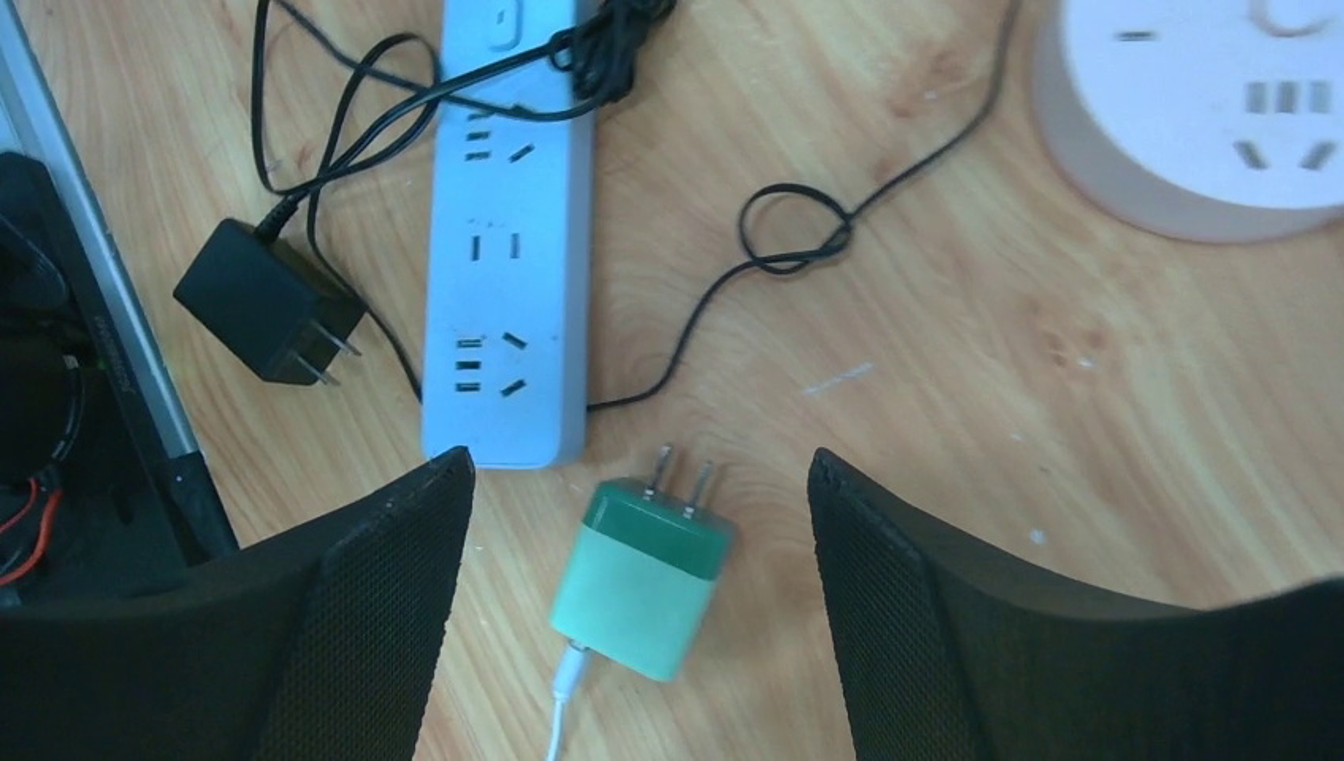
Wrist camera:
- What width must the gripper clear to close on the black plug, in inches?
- Somewhere near 1.5 inches.
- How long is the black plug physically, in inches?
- around 2.2 inches
